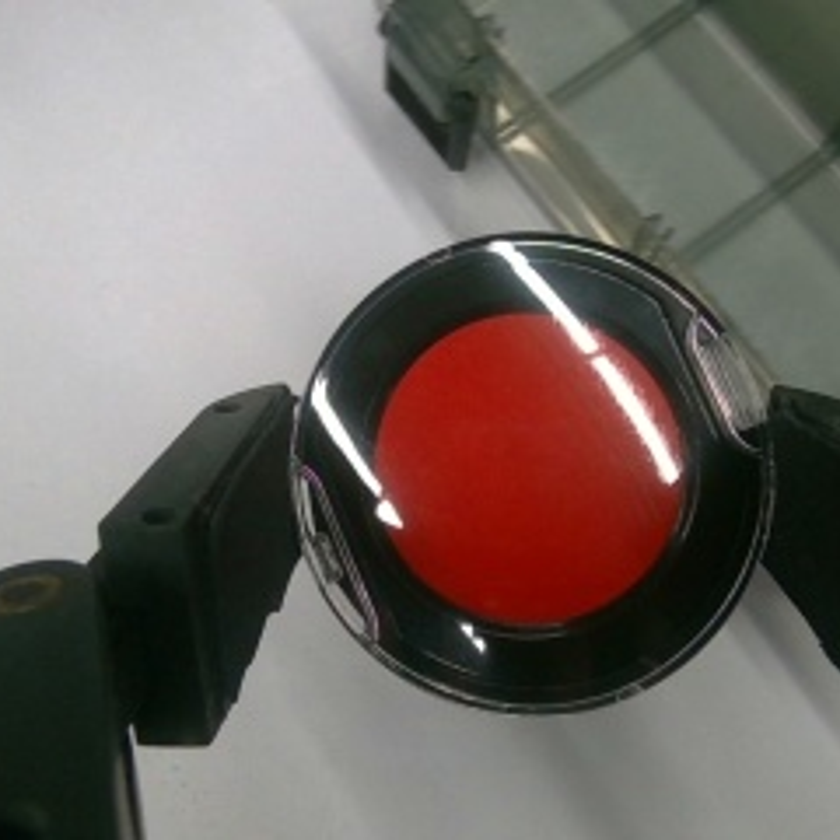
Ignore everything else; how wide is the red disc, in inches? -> 1.3 inches
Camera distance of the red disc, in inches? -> 3.4 inches
